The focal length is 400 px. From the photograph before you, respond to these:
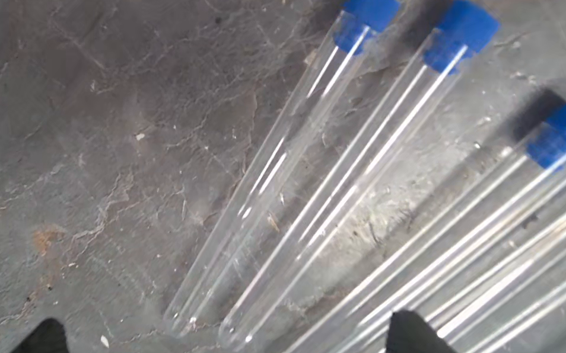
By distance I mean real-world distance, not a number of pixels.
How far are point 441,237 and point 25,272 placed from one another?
7.64 inches

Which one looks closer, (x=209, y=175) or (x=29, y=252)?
(x=209, y=175)

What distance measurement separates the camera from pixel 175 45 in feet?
0.482

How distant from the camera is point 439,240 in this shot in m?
0.171

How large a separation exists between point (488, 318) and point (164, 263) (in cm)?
13.7

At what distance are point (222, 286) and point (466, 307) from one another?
3.94 inches

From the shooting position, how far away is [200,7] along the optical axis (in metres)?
0.141

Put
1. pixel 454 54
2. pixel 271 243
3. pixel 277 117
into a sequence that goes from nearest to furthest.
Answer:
1. pixel 454 54
2. pixel 277 117
3. pixel 271 243

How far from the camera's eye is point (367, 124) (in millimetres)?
155

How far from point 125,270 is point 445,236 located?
140mm

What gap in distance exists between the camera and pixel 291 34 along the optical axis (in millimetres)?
144

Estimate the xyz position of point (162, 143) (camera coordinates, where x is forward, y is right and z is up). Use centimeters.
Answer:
(16.2, -5.1, 1.3)

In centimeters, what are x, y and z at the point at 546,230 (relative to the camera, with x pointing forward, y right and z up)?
(16.7, 9.5, -1.7)

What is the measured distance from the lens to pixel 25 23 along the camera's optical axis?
14.6 cm

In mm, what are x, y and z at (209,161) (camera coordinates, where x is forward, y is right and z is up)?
(164, -32, 6)

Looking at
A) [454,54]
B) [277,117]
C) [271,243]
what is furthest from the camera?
[271,243]

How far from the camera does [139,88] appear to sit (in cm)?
15.4

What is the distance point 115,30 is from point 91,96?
0.029m

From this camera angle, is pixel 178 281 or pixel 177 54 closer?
pixel 177 54

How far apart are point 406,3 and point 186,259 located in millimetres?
133

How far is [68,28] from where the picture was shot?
0.146 metres

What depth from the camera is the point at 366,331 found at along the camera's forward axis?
7.47 inches
